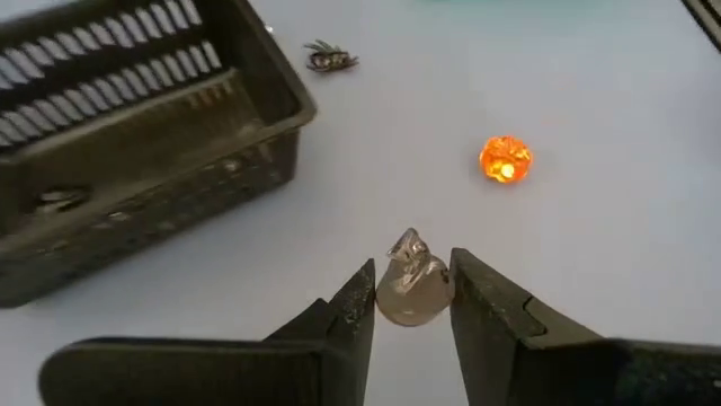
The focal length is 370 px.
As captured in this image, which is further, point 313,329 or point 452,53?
point 452,53

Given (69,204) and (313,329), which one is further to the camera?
(69,204)

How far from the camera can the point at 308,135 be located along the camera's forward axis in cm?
19.0

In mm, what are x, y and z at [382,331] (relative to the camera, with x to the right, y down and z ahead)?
(3, 21, 62)

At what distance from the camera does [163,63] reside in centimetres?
18.7

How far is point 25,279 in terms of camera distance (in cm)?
13.0

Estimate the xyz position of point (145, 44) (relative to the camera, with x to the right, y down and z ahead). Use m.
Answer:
(-0.107, -0.080, 0.177)

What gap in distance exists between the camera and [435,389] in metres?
0.08

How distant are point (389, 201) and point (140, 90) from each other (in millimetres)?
144

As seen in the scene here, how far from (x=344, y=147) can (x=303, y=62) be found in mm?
68

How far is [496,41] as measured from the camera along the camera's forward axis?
22.5cm

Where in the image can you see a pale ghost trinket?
[411,290]

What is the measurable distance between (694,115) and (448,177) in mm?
144

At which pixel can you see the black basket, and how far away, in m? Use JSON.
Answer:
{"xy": [134, 147], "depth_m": 0.185}

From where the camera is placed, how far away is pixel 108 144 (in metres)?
0.18

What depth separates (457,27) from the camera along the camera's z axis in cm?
23.1

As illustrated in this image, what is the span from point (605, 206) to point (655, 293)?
42 mm

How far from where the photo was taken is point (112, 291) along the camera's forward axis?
0.497 ft
